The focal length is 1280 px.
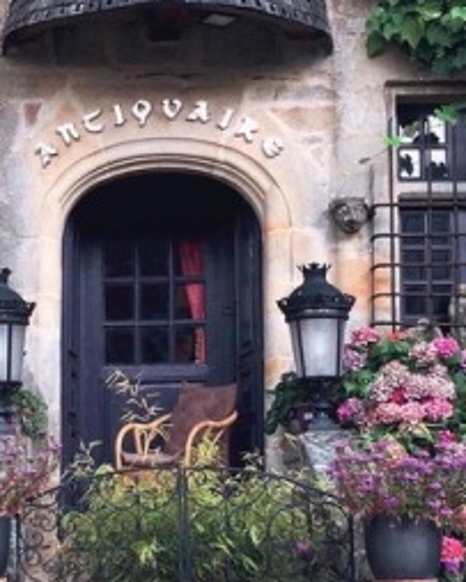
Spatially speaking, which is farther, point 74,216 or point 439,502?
point 74,216

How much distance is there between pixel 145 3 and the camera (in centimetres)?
597

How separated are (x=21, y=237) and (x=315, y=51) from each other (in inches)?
71.1

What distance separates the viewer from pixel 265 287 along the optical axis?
6.68 meters

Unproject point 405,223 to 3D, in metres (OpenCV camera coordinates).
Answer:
(0.90, -0.35, 6.80)

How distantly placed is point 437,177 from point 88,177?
1.84 metres

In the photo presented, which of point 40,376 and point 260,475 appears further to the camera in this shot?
point 40,376

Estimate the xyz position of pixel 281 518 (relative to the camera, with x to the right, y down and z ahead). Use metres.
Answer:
(0.17, 0.83, 4.63)

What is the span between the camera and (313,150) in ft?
22.1

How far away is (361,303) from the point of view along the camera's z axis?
21.7 feet

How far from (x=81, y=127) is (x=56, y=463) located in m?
1.84

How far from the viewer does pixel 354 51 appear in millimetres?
6810

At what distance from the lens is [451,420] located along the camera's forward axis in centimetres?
594

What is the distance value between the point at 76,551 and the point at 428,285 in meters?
2.74

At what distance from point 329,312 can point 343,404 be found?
0.54 metres

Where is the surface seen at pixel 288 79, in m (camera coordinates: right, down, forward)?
(0.28, -1.10, 6.78)

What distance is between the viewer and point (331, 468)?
484 cm

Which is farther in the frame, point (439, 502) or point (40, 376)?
point (40, 376)

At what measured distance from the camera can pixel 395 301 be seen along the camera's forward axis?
6.62m

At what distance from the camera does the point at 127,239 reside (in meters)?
7.20

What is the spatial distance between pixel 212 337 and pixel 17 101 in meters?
1.65
